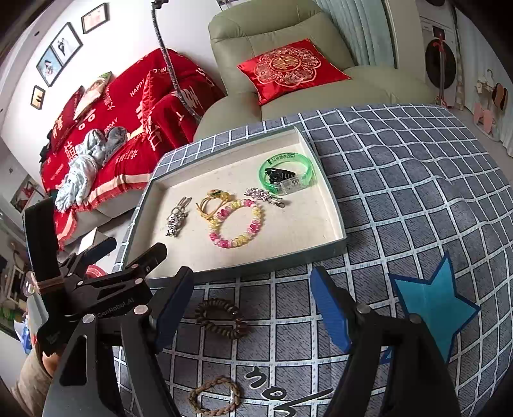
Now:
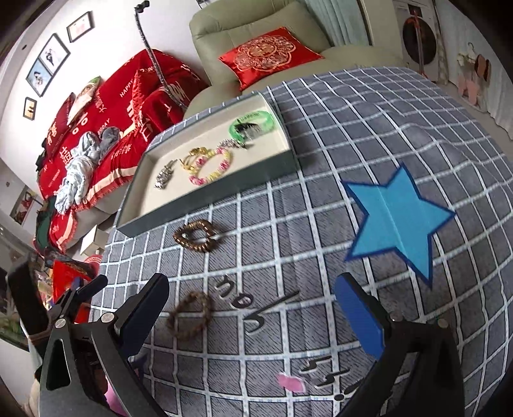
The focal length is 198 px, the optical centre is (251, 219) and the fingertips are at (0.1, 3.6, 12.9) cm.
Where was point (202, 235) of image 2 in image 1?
[228, 317]
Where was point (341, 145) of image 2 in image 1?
[391, 223]
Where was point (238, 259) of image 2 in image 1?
[272, 353]
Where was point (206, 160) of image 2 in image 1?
[230, 212]
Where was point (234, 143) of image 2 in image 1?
[266, 197]
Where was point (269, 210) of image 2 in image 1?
[309, 303]
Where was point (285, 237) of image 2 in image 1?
[325, 337]
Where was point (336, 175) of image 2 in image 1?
[384, 266]
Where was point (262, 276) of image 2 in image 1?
[297, 373]
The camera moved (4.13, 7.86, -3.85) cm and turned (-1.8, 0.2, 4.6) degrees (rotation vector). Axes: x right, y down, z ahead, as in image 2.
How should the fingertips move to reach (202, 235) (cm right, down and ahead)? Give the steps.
In image 1: (228, 317)
Lens distortion: too large to triangulate
Estimated depth ≈ 23.0 cm
Right of the camera = (x − centre x) × depth ÷ focal length = (202 − 251) × 23.0 ÷ 198 = -5.7 cm
Down from the camera = (y − centre y) × depth ÷ focal length = (235 − 219) × 23.0 ÷ 198 = 1.9 cm
From the fingertips = (right, down, depth) − fingertips = (-5.7, 1.9, 23.0) − (0.1, 3.6, 12.9) = (-5.8, -1.7, 10.1) cm
Is that point where the fingertips would close? no
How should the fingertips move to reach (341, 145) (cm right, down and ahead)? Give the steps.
In image 1: (391, 223)
Lens distortion: too large to triangulate
Estimated depth ≈ 21.9 cm
Right of the camera ≈ 11.4 cm
Down from the camera ≈ -9.3 cm
From the fingertips = (right, down, depth) − fingertips = (11.4, -9.3, 21.9) − (0.1, 3.6, 12.9) = (11.3, -12.9, 9.0) cm
Is that point where the fingertips would close? no
